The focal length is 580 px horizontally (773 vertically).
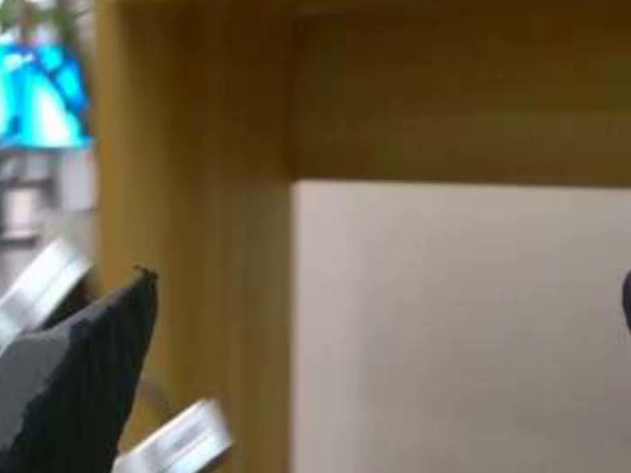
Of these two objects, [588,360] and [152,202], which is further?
[588,360]

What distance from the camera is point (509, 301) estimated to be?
3.244 feet

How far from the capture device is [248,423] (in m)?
0.765

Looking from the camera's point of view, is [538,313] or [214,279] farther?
[538,313]

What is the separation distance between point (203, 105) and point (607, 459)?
0.786 m

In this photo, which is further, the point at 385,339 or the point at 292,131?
the point at 385,339

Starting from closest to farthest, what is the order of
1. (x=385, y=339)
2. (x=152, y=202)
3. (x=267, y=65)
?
(x=152, y=202) → (x=267, y=65) → (x=385, y=339)

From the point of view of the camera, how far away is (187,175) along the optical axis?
2.111 ft

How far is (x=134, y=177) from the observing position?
1.865 feet

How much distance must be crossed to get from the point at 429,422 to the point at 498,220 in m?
0.308

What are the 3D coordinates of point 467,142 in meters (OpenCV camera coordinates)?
(0.188, -0.086, 0.708)

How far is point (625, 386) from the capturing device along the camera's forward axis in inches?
36.30

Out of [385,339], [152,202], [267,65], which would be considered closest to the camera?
[152,202]

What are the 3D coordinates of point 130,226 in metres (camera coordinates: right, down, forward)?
(-0.175, -0.006, 0.563)

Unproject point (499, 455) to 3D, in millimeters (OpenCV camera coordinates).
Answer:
(335, 298, 1009)

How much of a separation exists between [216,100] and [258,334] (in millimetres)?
243

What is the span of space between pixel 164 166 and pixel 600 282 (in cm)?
71.4

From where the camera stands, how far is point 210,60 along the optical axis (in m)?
0.679

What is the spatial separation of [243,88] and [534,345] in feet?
1.950

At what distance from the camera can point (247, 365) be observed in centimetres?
76.0

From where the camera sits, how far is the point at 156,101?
59.6cm

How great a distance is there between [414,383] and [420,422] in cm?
5.7

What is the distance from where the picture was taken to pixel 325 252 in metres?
1.117
